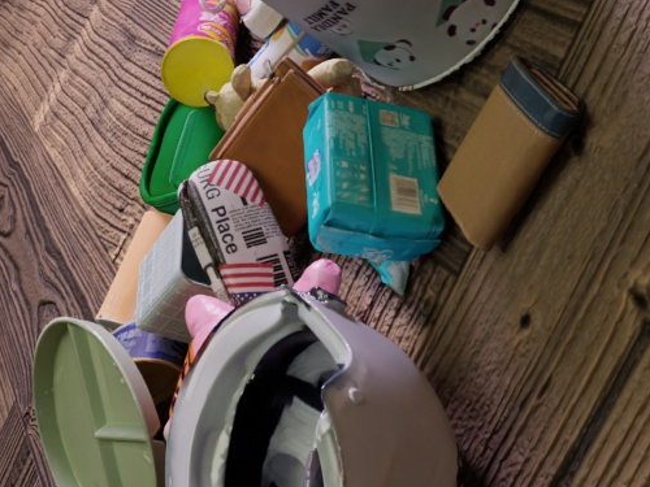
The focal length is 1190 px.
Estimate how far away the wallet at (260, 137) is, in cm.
102.1
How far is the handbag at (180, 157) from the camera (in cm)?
121.8
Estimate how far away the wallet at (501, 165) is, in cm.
80.5
